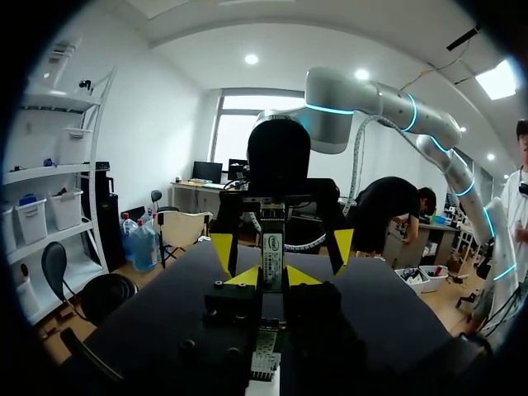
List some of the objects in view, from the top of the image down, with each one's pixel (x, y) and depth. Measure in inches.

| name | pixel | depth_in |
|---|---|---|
| black computer monitor | [201, 170] | 117.6 |
| wooden desk | [192, 205] | 118.6 |
| beige folding chair | [176, 230] | 47.1 |

